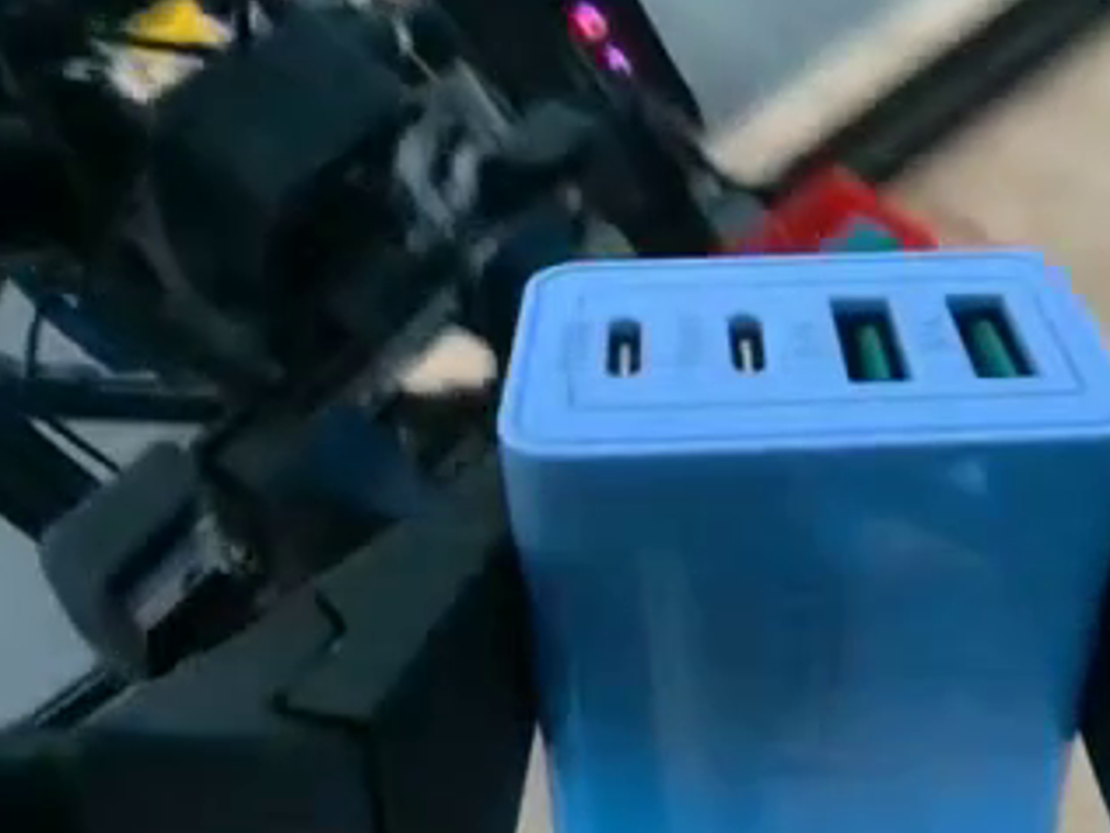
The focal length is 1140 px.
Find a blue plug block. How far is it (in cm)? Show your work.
Location: (821, 432)
Edges: (534, 594), (1104, 580)
Apparent span = √((1104 - 534)² + (594 - 580)²) = 570 px
Physical span ≈ 4.3 cm
Depth = focal length × physical span / apparent span = 1140 × 4.3 / 570 = 8.6 cm
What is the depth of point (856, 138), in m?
0.77
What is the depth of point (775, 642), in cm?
8.7
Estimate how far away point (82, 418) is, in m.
0.60
